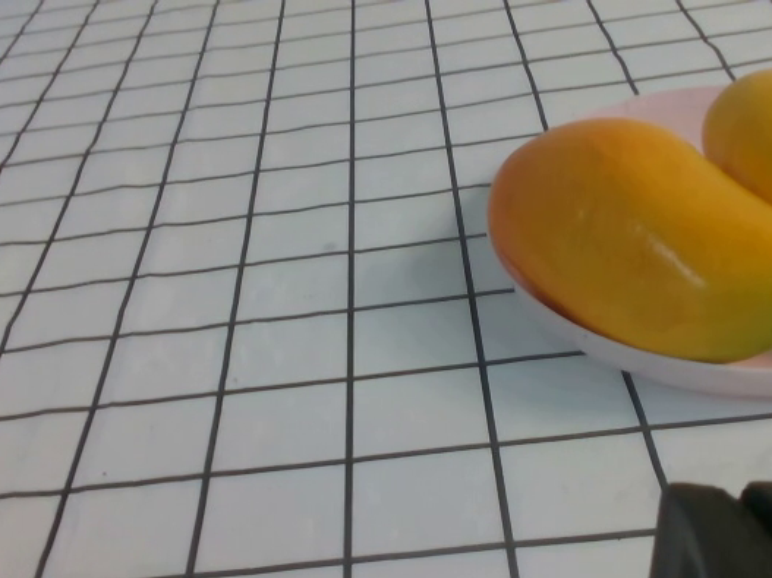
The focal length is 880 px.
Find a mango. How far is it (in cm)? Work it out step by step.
Location: (648, 234)
Edges: (595, 333), (710, 161)
Span in pixels = √((710 - 595)² + (333 - 161)²) = 207 px
Physical span ≈ 6.7 cm
Distance = focal length · physical span / span in pixels = 880 · 6.7 / 207 = 28.5 cm
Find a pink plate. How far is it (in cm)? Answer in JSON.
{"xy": [714, 373], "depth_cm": 28.0}
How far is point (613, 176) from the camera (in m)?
0.289
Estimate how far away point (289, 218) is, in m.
0.421
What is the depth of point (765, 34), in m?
0.486
